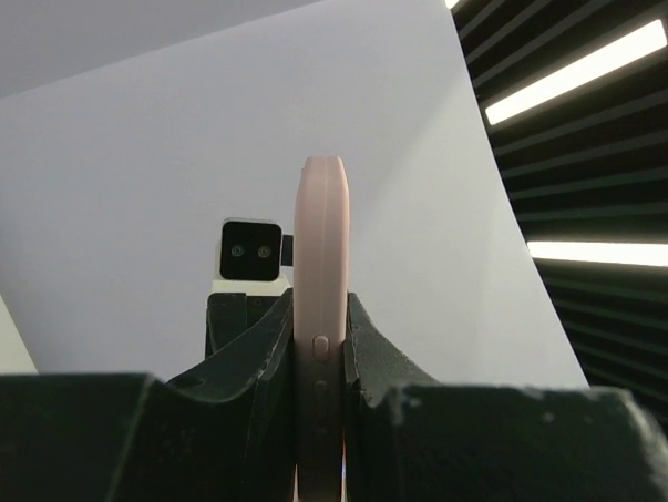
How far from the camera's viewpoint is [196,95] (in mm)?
769

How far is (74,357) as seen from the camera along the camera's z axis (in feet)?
2.378

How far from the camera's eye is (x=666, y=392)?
230.5 cm

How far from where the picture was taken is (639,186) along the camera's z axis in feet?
6.535

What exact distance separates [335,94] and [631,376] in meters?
2.615

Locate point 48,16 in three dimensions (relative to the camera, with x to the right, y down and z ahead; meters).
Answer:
(-0.375, -0.308, 0.566)

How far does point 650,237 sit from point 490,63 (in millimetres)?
1334

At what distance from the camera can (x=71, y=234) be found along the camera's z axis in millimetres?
727

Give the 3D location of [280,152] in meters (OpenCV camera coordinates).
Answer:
(-0.098, -0.182, 0.803)

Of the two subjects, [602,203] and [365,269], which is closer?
[365,269]

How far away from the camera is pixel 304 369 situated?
0.325 feet

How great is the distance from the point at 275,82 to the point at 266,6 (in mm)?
127

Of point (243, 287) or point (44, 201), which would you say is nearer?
point (243, 287)

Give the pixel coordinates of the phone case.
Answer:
(320,267)

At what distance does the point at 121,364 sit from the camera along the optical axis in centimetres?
74.1

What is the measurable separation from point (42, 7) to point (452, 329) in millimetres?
839

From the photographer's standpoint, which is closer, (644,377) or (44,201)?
(44,201)

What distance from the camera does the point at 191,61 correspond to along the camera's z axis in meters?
0.767
